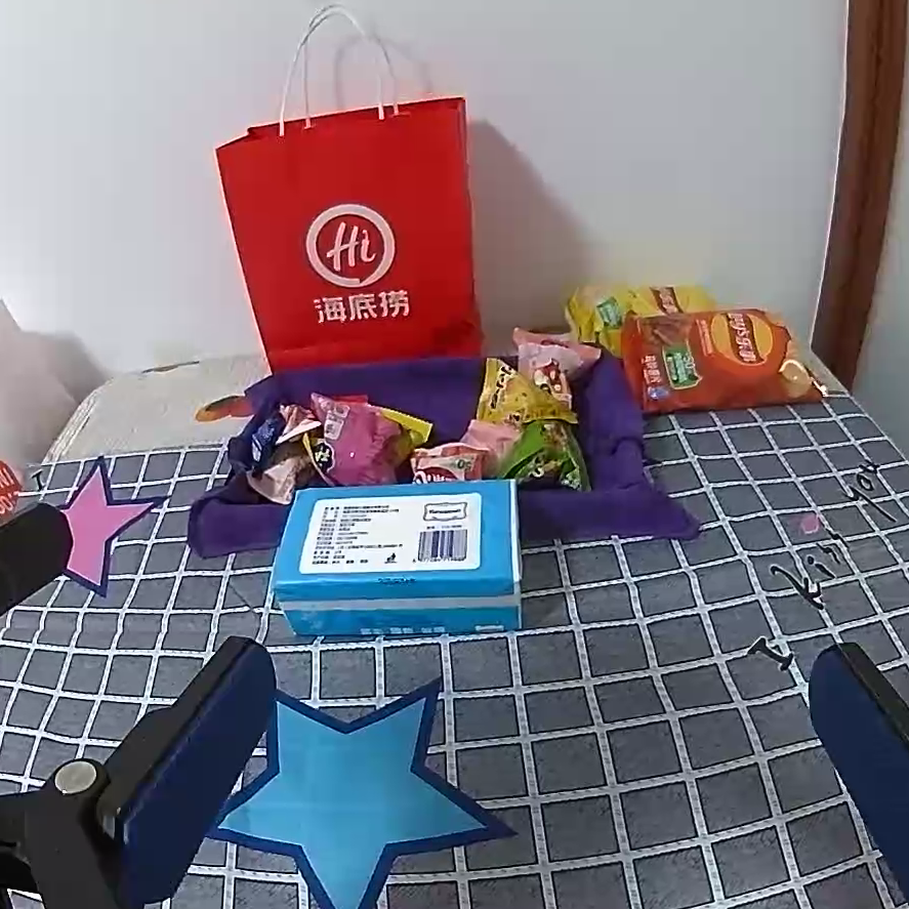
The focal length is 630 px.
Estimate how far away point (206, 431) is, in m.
0.580
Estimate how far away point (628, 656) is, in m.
0.381
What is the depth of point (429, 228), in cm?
54.2
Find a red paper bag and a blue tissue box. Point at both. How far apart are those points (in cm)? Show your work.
Red paper bag: at (352, 217), depth ≈ 52.3 cm
Blue tissue box: at (397, 560), depth ≈ 37.2 cm
Gap in the image plane ≈ 29.4 cm
Depth gap = 52.3 - 37.2 = 15.1 cm
Straight-line distance = √(gap in the image plane² + depth gap²) = √(29.4² + 15.1²) = 33.1 cm
